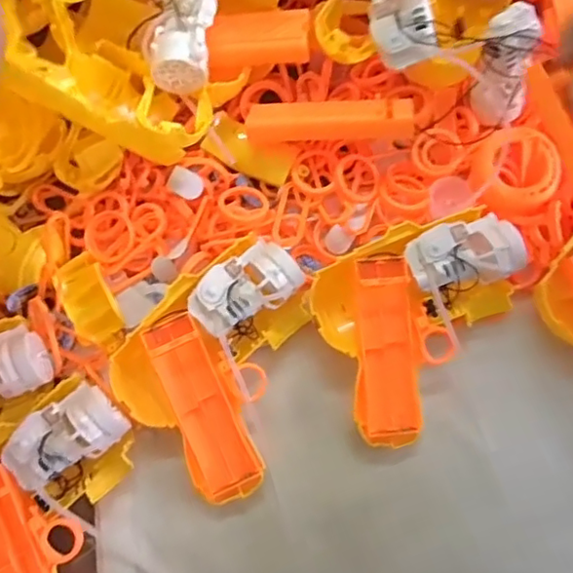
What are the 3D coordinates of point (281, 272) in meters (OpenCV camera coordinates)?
(-0.003, -0.009, 0.349)

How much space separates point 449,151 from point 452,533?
0.819 feet

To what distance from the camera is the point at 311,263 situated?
40.2 cm

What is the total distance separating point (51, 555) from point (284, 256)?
222 mm

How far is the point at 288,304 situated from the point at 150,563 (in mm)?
182

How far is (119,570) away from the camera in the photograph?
1.158 feet

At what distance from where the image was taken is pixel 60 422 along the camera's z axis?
1.122ft

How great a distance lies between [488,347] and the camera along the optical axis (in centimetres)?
38.0

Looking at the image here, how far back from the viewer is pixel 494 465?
0.363 m

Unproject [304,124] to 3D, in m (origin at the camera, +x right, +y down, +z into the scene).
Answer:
(0.012, -0.107, 0.378)

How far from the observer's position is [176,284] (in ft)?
1.183

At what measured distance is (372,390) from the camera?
35.6cm

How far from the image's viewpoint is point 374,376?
357mm

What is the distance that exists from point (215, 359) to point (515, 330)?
0.199 m

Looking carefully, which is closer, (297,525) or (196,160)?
(297,525)

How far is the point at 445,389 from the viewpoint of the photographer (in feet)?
1.226

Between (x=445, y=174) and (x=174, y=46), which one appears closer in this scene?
(x=174, y=46)

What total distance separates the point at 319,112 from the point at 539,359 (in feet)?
0.716

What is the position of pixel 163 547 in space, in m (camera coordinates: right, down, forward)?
(-0.077, 0.162, 0.356)

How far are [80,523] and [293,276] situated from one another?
0.637 feet
